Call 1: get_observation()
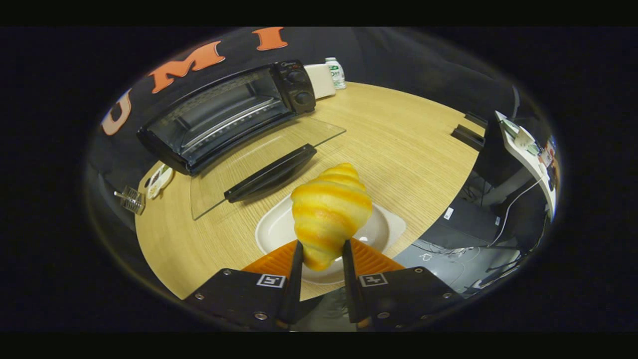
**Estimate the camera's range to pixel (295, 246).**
The depth is 0.129 m.

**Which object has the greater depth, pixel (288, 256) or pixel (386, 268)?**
That's pixel (288, 256).

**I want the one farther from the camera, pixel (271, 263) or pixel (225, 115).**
Pixel (225, 115), it's more distant.

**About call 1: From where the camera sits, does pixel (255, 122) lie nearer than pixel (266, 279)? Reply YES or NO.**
NO

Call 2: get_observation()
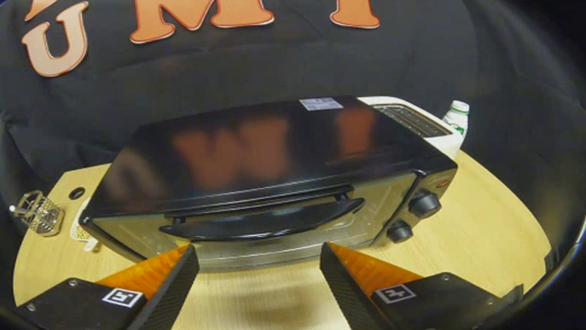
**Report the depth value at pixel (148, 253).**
It's 0.157 m away.

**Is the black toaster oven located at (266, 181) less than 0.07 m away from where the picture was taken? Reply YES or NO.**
NO

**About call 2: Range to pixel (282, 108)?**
About 0.285 m from the camera.

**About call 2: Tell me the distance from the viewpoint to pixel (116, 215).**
Looks like 0.113 m.

